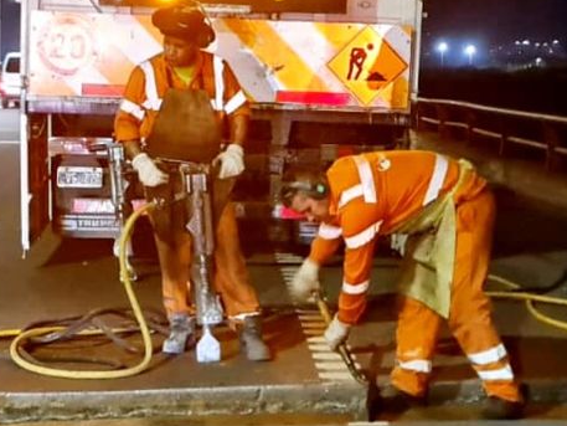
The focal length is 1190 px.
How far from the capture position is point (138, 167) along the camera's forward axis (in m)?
6.53

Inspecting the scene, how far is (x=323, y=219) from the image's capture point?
5681mm

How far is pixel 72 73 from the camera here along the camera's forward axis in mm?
8381

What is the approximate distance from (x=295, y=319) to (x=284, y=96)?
1739mm

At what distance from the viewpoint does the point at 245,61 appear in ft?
27.7

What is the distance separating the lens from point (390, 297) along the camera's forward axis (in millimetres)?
8435

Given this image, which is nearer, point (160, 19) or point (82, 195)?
point (160, 19)

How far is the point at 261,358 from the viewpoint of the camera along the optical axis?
257 inches

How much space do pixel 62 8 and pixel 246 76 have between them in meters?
1.41

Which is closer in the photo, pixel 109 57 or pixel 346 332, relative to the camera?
pixel 346 332

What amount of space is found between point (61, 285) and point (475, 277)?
3.87 meters

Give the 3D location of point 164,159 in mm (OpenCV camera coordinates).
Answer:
(-675, -303, 6673)

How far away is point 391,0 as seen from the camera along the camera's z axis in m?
8.70

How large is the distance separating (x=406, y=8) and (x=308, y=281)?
12.0ft

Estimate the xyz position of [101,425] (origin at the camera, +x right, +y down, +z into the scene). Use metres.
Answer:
(-0.90, 1.04, 5.83)

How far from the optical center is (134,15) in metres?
8.44

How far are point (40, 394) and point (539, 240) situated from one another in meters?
6.90

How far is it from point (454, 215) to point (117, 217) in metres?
3.30

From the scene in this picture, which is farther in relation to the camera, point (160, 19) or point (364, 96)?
point (364, 96)

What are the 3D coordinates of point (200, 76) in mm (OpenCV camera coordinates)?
(-480, -785, 6787)

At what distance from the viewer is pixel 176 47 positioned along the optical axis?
6641 millimetres
